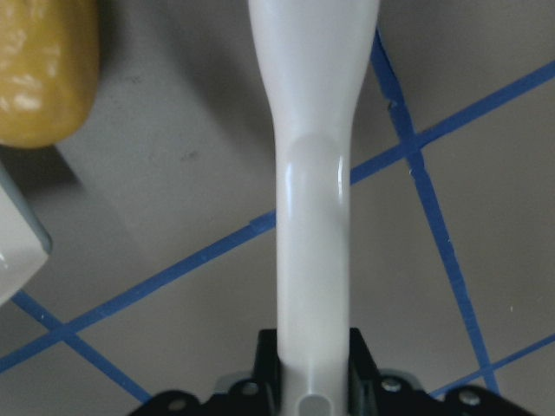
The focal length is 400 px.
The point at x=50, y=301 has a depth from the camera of 24.0 cm.
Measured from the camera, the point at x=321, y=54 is 11.2 cm away.
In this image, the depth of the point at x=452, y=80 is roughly 21.8 cm.
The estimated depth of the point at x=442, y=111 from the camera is 22.6 cm.
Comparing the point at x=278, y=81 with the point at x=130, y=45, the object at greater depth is the point at x=130, y=45.
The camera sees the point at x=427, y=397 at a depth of 11.1 cm.
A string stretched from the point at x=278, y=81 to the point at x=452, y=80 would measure 14.1 cm.
